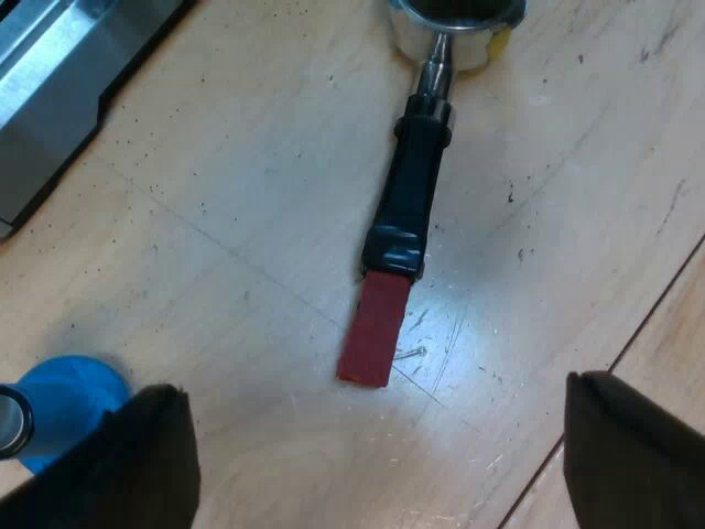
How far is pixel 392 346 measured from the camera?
0.888 ft

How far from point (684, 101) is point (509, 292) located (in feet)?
0.409

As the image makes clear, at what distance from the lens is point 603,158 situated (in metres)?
0.309

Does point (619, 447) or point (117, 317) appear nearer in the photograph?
point (619, 447)

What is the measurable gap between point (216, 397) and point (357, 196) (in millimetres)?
108

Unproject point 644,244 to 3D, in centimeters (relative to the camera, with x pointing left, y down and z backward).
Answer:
(-12.8, -1.7, -30.3)

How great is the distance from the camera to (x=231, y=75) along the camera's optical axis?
0.309 meters

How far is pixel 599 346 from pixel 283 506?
0.500 feet

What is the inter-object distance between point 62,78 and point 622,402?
0.797ft

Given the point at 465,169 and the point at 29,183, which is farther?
the point at 465,169

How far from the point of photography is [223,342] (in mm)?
290

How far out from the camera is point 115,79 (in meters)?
0.289

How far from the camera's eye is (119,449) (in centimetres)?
9.3

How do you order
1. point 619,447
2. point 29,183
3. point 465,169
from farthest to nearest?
point 465,169
point 29,183
point 619,447

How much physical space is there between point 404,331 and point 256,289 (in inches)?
2.68

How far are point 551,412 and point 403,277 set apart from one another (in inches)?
3.48

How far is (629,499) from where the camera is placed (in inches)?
3.74

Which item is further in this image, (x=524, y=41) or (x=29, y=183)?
(x=524, y=41)

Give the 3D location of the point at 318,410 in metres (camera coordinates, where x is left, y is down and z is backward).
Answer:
(0.018, 0.055, -0.286)

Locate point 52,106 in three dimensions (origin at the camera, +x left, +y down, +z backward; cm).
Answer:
(12.1, -6.9, -26.5)

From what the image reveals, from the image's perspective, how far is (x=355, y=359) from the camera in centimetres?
26.9

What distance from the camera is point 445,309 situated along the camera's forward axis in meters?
0.295

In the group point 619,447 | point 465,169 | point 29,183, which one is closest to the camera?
point 619,447
